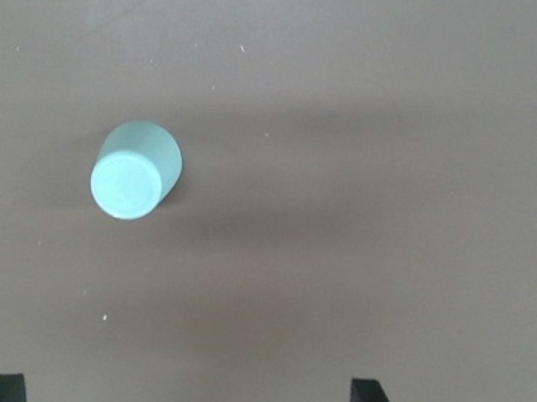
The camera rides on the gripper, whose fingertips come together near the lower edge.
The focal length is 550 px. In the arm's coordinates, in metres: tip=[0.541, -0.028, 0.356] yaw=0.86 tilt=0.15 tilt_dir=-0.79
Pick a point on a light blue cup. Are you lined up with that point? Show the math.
Light blue cup: at (138, 161)
Where the gripper would land: (218, 153)
Error right in the image ≈ -0.059 m
Error up in the image ≈ 0.011 m
Image right, in the arm's axes = (cos(yaw), sin(yaw)) = (cos(0.86), sin(0.86)) = (0.652, 0.758)
Image up, in the arm's axes = (-sin(yaw), cos(yaw)) = (-0.758, 0.652)
Move = error right × image right + error up × image up = -0.059 × (0.652, 0.758) + 0.011 × (-0.758, 0.652) = (-0.047, -0.038) m
New position = tip + move = (0.541, -0.028) + (-0.047, -0.038) = (0.494, -0.066) m
Length of the move = √((-0.047)² + (-0.038)²) = 0.060 m
Lined up (within 0.02 m)? 0.060 ≥ 0.02, so no
